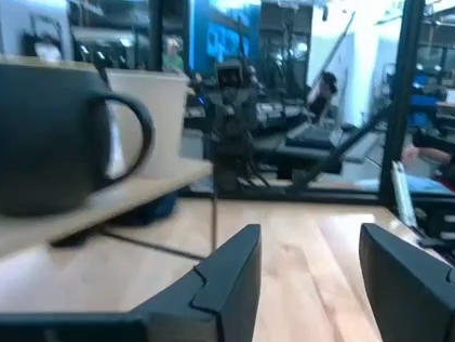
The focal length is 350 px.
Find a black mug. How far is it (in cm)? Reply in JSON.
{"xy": [26, 140], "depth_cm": 22.1}
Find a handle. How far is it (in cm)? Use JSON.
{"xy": [137, 107], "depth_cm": 25.9}
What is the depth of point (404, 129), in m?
0.78
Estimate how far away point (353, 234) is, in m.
0.65
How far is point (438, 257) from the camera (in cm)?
58.2
